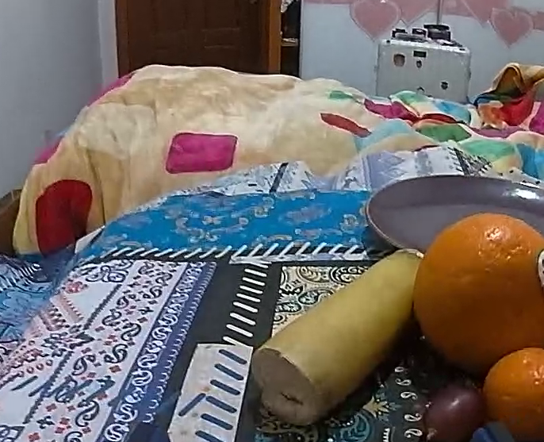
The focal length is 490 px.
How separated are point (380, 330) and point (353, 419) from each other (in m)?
0.036

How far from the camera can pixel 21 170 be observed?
1.774m

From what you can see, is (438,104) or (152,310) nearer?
(152,310)

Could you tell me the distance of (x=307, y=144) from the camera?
0.645 meters

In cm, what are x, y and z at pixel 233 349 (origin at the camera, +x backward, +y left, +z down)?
(-21.2, 1.8, 5.7)

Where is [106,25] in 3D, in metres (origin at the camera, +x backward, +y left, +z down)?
(-2.582, 0.971, -1.162)

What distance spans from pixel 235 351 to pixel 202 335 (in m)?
0.020

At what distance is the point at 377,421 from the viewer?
0.166 m

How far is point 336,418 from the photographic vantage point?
16.9 cm

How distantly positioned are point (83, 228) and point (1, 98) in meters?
1.306

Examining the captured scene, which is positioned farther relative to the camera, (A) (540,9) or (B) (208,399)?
(A) (540,9)

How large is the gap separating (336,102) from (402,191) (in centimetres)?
58.3

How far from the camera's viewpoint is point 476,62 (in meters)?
2.035

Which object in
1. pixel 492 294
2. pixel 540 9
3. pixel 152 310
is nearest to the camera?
pixel 492 294

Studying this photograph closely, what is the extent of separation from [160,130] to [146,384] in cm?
55.1

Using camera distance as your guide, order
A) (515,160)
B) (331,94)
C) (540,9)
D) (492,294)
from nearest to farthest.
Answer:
(492,294), (515,160), (331,94), (540,9)

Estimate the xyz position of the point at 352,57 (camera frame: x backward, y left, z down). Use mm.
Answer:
(-2085, -341, -741)

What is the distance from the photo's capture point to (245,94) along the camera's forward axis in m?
0.873

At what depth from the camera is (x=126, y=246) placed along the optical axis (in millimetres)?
325

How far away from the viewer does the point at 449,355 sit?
0.590 feet

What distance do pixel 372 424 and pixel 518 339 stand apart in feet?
0.213

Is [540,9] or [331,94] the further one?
[540,9]

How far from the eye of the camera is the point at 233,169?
2.003 feet
